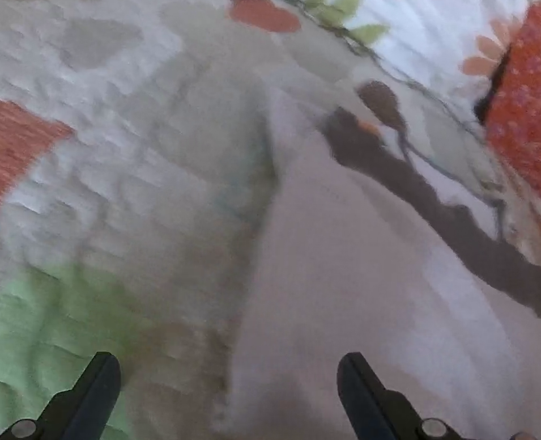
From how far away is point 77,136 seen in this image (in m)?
0.152

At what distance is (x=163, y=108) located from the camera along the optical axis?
0.194 meters

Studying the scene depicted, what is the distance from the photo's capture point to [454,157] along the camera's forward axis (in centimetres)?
38.2

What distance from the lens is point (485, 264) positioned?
288 mm

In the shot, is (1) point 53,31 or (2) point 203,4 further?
(2) point 203,4

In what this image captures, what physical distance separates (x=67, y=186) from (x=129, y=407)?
0.098 metres

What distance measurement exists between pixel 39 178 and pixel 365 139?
25.0 centimetres

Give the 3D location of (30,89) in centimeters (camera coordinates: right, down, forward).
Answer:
(-12.9, -7.8, 15.1)

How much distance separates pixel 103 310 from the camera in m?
0.120

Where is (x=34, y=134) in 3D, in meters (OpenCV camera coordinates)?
(-0.114, -0.047, 0.140)

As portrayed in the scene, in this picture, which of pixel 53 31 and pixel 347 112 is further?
pixel 347 112

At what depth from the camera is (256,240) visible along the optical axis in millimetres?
181

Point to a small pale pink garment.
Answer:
(353, 281)

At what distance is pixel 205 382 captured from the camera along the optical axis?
4.97 inches

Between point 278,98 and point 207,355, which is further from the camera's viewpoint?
point 278,98

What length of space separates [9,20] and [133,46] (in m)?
0.099

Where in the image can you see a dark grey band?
(442, 218)

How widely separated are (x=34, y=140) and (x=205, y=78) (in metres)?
0.129

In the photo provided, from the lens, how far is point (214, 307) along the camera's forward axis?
0.481ft
